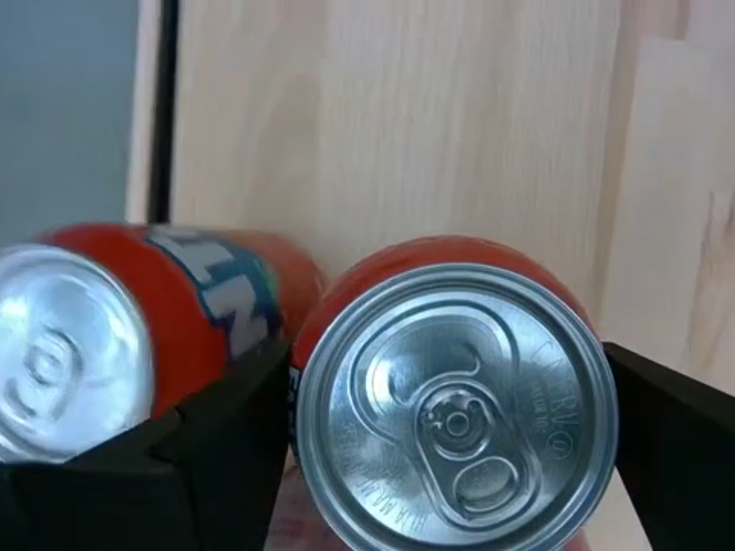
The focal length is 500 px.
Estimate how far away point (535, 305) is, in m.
0.088
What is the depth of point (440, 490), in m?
0.088
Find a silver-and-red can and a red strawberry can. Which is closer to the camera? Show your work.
Silver-and-red can: pixel (454, 415), depth ≈ 8.8 cm
Red strawberry can: pixel (107, 314), depth ≈ 11.2 cm
Depths: 8.8 < 11.2
Answer: silver-and-red can
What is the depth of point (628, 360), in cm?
9.5
